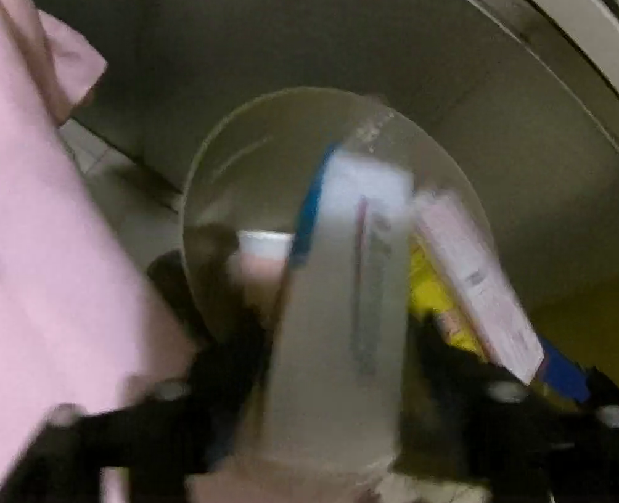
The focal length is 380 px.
The surface at (225, 37) is farther from the camera than the surface at (66, 255) by 26 centimetres.
In this photo, of the surface at (38, 348) and the surface at (471, 122), the more distant one is the surface at (471, 122).
The distance from the camera to the surface at (526, 409) is 7 centimetres.
The depth offset of the surface at (574, 302) relative to the surface at (72, 428) is 45 centimetres.
